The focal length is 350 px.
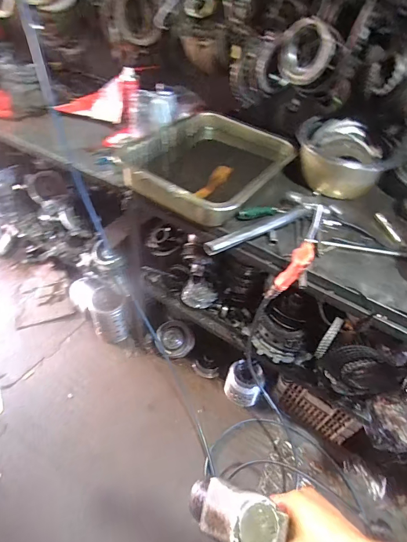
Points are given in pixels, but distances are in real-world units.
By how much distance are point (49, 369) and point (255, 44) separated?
1.494m

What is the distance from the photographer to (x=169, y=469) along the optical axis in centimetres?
131.4

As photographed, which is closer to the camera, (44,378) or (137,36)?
(137,36)

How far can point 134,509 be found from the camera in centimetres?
122.7

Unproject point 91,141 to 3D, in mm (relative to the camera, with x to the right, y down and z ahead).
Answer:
(-452, -525, 1398)

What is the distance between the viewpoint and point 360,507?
123.5 cm

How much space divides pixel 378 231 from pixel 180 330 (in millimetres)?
891

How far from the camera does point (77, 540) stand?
3.777 feet

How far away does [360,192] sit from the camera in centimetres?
105.5

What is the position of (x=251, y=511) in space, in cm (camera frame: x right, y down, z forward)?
(5.6, 27.7, 39.9)

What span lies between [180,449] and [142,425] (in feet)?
0.575

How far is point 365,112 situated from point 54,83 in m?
1.407

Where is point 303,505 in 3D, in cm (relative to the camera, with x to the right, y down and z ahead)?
(12.1, 28.5, 42.0)

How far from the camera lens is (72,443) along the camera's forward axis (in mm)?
1324

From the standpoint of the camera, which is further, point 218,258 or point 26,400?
point 26,400

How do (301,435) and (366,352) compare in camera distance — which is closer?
(366,352)

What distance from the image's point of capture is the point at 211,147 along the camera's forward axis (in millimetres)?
1219

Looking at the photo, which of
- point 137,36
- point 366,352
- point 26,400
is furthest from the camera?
point 26,400

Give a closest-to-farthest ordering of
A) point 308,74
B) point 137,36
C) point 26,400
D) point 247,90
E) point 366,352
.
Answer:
1. point 366,352
2. point 308,74
3. point 247,90
4. point 137,36
5. point 26,400

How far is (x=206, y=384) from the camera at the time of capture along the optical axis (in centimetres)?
151.9

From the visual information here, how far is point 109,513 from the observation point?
120.8cm

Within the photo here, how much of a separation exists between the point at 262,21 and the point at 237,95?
0.210 meters

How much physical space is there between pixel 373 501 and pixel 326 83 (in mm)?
1416
